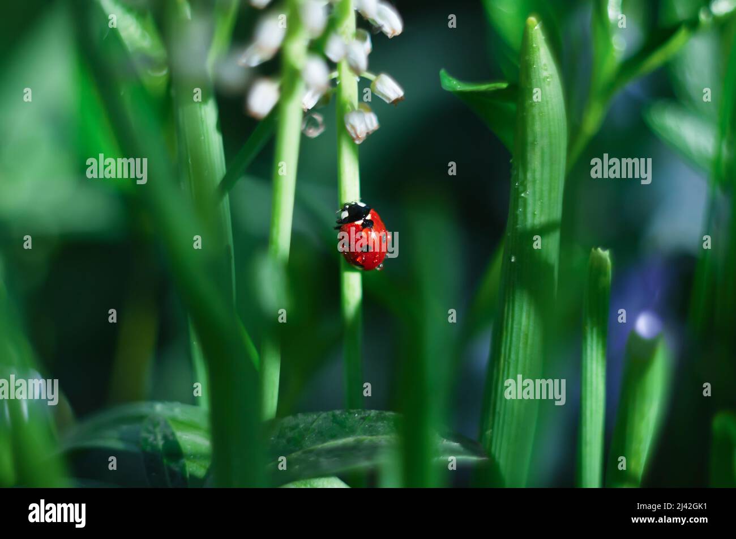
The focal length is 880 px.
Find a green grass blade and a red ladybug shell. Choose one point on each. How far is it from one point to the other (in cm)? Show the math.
Green grass blade: pixel (529, 260), depth ~ 8.2 cm
Red ladybug shell: pixel (368, 241), depth ~ 9.2 cm
Difference across the image ~ 1.5 cm
Depth difference = 9.2 - 8.2 = 1.0 cm
Total distance = sqrt(difference across the image**2 + depth difference**2) = sqrt(1.5**2 + 1.0**2) = 1.8 cm
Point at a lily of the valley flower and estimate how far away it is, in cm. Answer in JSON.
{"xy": [264, 42], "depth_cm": 8.0}
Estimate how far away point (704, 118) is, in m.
0.105
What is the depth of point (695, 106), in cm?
10.5
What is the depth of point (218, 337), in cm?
6.3
